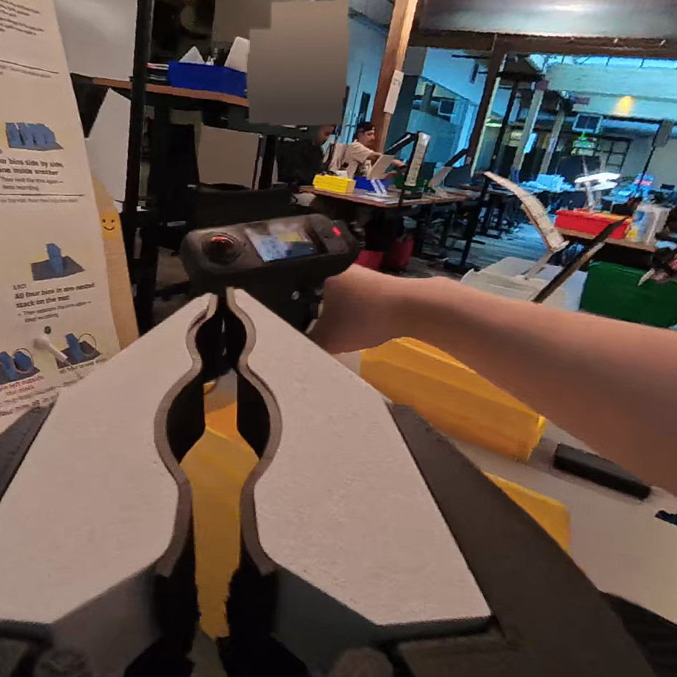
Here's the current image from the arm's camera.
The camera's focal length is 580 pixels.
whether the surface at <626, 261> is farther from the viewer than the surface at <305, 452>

yes

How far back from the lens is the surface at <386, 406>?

around 9.9 centimeters

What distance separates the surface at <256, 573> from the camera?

around 7.1 centimeters

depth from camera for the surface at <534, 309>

around 42.6 centimeters

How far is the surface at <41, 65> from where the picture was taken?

around 43.4 centimeters

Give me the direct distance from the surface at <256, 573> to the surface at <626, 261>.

around 382.5 centimeters

